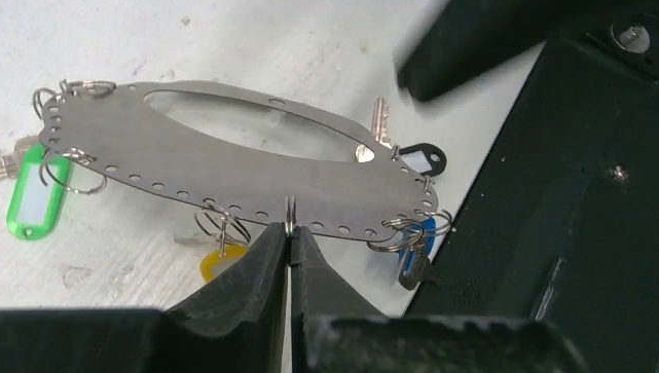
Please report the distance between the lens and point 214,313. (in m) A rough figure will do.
0.07 meters from the camera.
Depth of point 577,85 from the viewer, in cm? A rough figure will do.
Looks like 30 centimeters.
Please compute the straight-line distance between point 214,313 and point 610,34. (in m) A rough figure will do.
Best guess: 0.34 meters.
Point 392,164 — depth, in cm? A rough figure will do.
Maybe 19 centimeters.
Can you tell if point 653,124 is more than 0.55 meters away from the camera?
no
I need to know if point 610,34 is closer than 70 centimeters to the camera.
yes
